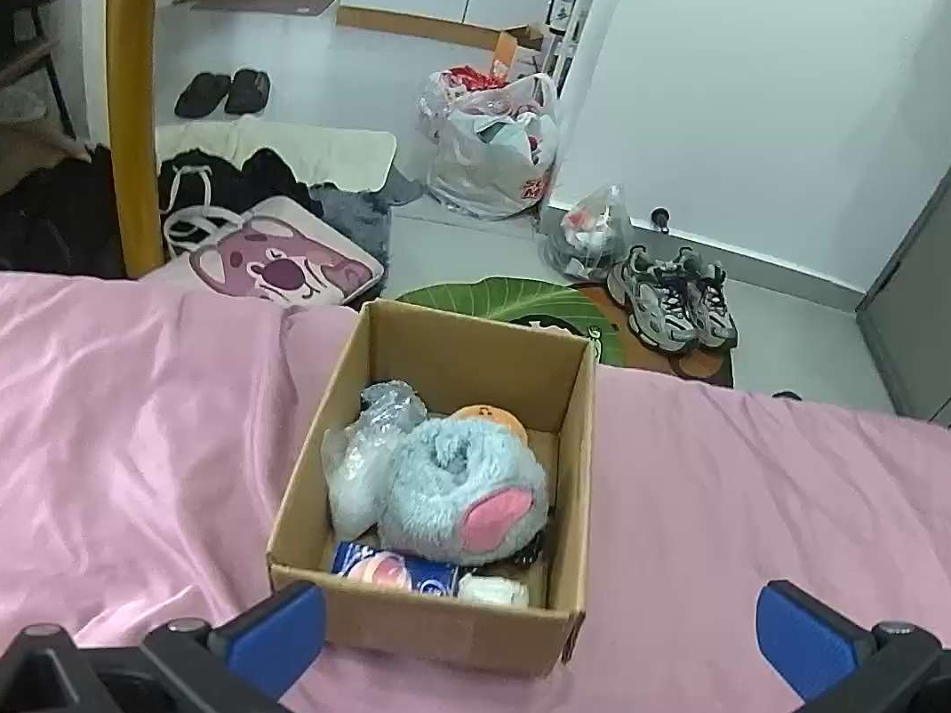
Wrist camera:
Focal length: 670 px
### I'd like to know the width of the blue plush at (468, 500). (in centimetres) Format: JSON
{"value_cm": 9.0}

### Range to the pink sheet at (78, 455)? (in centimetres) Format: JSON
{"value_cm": 37.7}

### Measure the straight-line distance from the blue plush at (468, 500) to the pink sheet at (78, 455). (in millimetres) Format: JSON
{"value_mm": 286}

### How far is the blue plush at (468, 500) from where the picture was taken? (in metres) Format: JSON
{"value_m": 0.342}

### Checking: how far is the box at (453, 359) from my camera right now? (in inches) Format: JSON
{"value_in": 17.2}

